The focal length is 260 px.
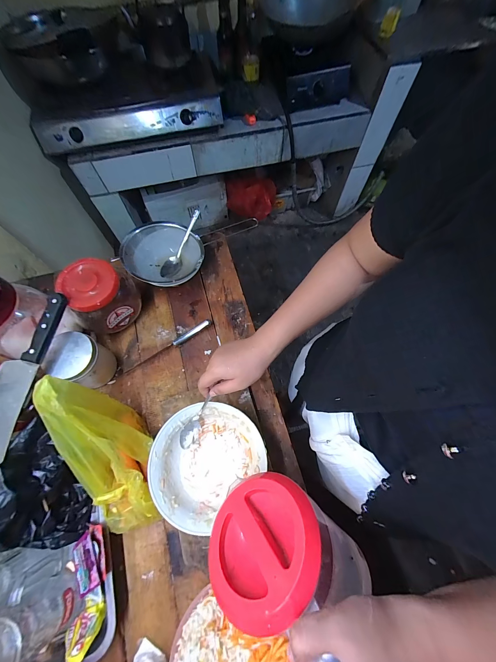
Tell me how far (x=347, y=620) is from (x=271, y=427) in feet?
1.019

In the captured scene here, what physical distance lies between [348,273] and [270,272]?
1.190 m

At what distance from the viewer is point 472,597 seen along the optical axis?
0.220 m

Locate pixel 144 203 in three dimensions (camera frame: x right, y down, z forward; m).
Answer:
(-0.507, -0.624, 1.267)

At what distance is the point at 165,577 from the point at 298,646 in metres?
0.340

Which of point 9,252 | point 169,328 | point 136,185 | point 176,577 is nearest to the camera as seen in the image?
point 176,577

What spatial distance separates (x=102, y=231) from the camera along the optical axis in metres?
1.237

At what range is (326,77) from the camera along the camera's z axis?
1070 millimetres

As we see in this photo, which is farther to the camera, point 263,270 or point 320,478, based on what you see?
point 263,270

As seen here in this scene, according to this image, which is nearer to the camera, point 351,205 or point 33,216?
point 33,216

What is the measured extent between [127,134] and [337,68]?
0.899 m

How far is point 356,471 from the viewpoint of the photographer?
33.7 centimetres

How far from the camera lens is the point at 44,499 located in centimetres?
40.4

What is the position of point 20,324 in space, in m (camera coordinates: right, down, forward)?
(-0.450, -0.013, 0.510)

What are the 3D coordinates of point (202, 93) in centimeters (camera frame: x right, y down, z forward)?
(-16.7, -87.2, 95.0)

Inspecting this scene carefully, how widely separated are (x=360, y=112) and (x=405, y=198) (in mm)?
702

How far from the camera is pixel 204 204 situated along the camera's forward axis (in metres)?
1.459

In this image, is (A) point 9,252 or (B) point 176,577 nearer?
(B) point 176,577

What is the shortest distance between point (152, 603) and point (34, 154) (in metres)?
1.327

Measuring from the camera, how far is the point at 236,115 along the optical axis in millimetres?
1043

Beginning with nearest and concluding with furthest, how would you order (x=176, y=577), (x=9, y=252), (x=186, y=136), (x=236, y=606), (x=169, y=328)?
1. (x=236, y=606)
2. (x=176, y=577)
3. (x=169, y=328)
4. (x=9, y=252)
5. (x=186, y=136)

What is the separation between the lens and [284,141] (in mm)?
1156

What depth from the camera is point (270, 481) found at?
29.6cm
